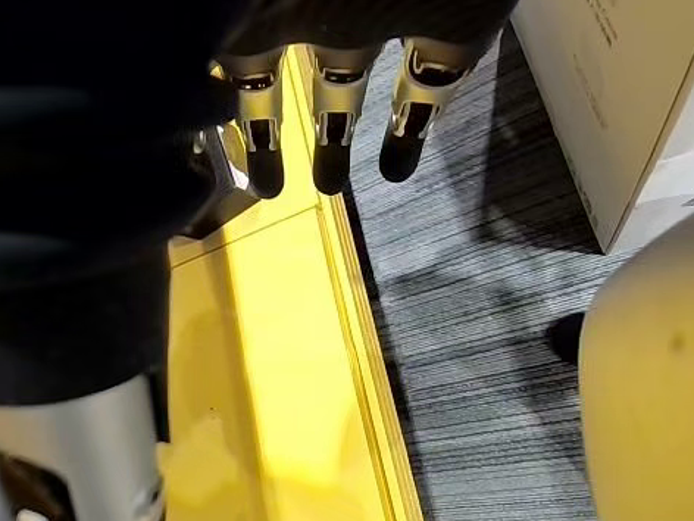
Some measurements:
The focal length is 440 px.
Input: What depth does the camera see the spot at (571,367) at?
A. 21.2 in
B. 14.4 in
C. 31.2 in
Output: A. 21.2 in
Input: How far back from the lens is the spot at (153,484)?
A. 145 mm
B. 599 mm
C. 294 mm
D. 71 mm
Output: D. 71 mm
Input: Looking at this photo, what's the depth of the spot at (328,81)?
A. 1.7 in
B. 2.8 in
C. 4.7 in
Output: C. 4.7 in
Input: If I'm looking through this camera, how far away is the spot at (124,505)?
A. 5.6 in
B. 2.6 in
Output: B. 2.6 in
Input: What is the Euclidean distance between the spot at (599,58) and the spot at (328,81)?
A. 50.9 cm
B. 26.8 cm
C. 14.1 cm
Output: B. 26.8 cm
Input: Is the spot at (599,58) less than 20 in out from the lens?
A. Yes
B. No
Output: A. Yes
